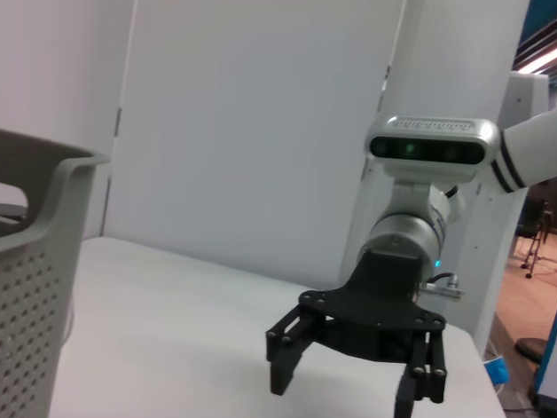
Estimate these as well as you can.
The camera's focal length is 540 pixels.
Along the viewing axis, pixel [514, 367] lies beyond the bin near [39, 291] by 2.31 meters.
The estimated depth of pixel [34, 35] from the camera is 0.63 meters.
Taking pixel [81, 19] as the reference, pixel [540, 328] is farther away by 2.65 meters.
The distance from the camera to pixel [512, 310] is 3.66 meters.
